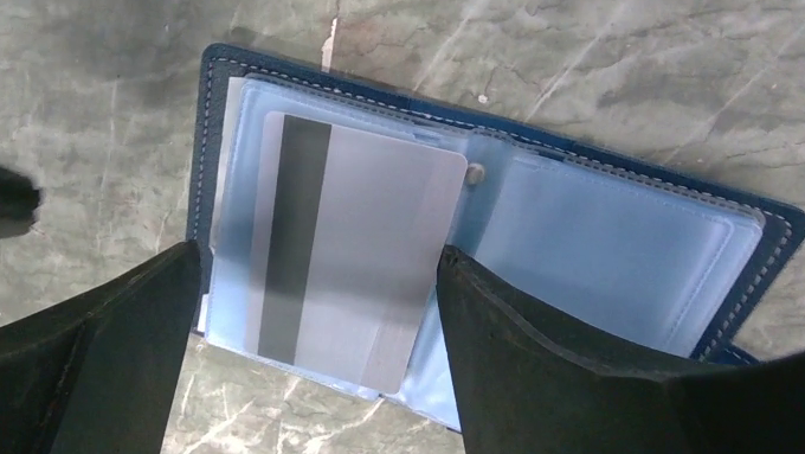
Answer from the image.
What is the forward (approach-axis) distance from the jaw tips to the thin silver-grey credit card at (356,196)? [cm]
0.8

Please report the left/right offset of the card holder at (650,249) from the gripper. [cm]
9.0 right

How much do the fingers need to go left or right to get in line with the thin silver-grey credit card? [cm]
1.2 right

